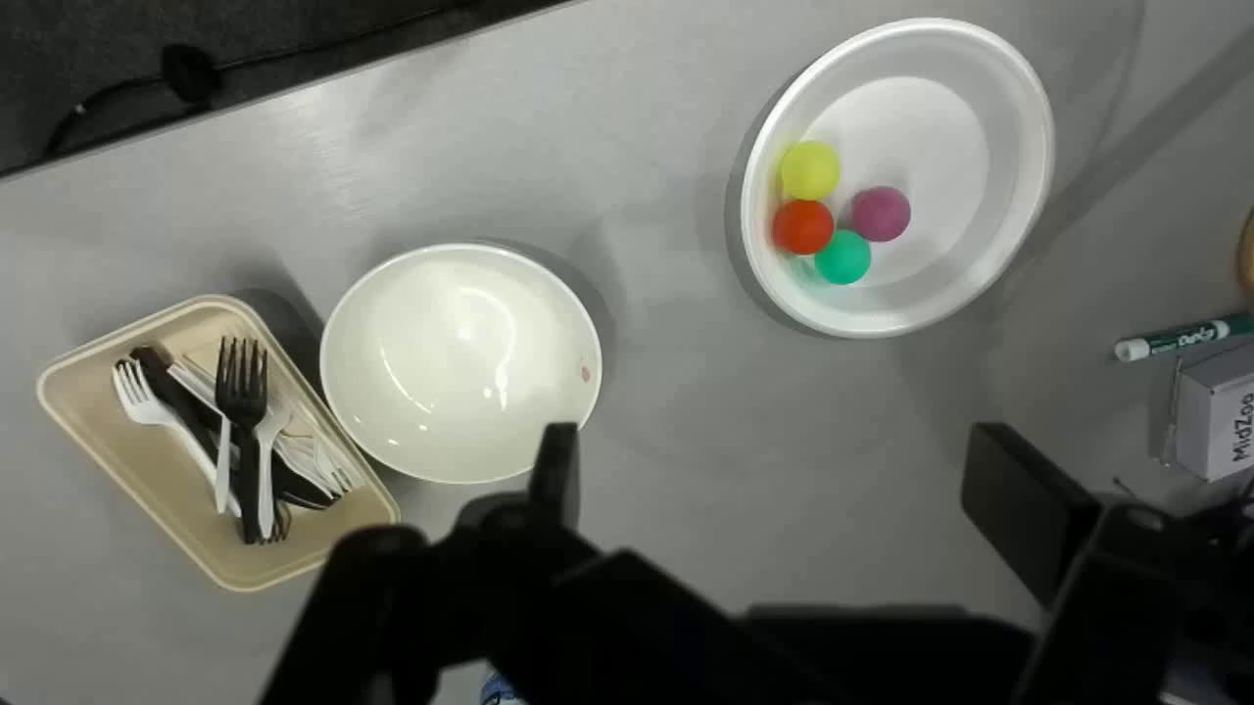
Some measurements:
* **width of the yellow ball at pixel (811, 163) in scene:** 0.039 m
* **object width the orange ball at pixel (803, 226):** 0.041 m
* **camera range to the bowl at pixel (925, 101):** 0.496 m
